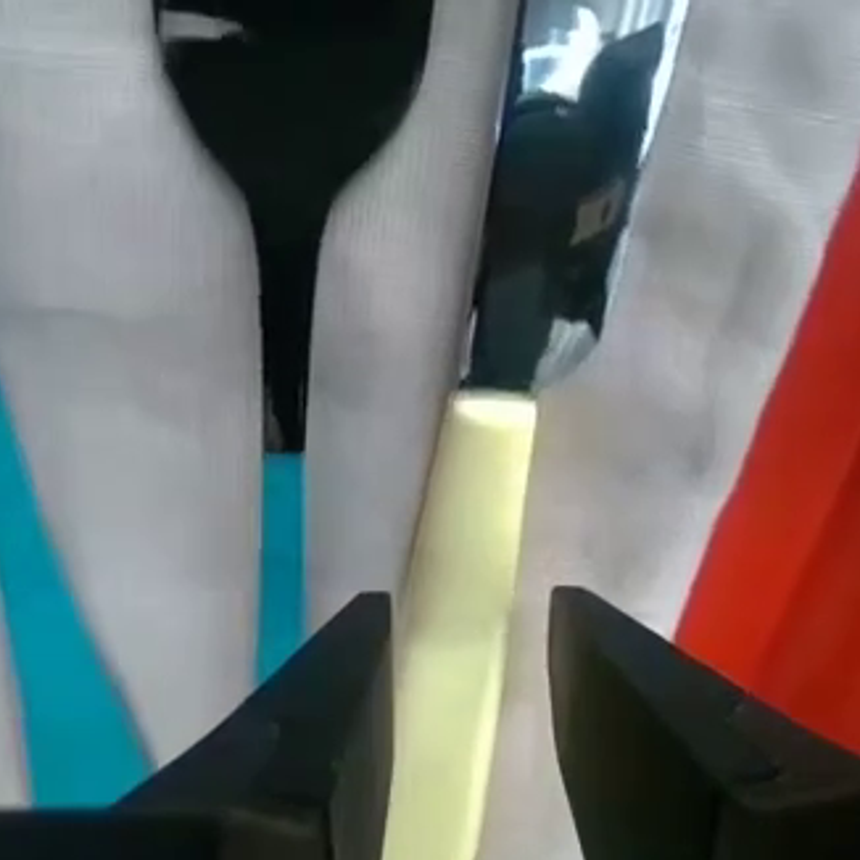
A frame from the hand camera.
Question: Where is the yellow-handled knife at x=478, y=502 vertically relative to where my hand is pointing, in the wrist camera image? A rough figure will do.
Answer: up by 17mm

